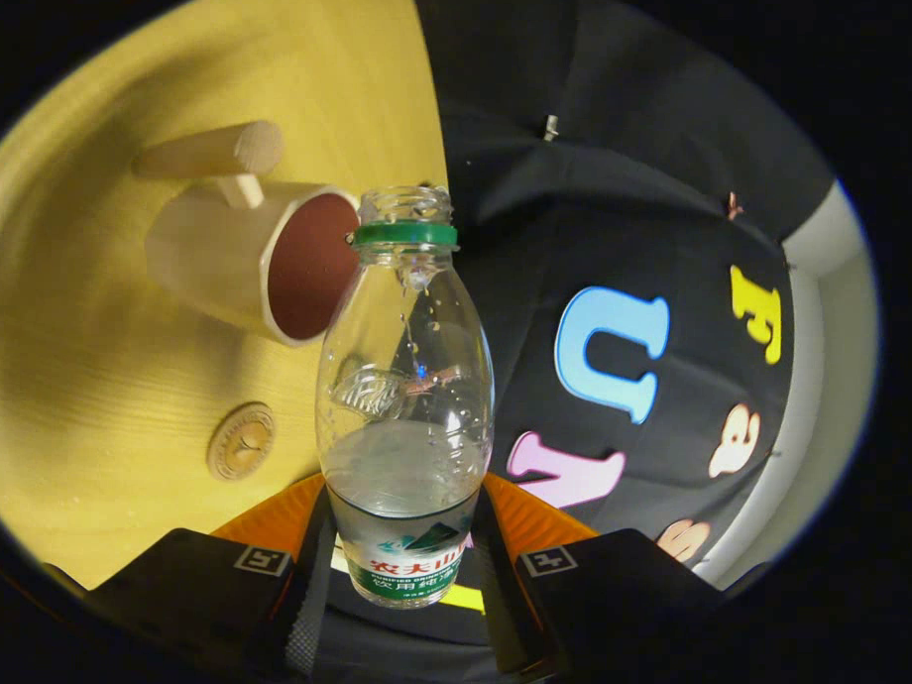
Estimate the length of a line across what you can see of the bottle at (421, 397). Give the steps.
Actual size ≈ 5.7 cm
Opposite edges: (316, 397), (493, 397)
Size in the image = 493 − 316 = 177 px
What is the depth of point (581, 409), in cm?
60.1
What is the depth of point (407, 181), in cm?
50.5
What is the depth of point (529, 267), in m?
0.699
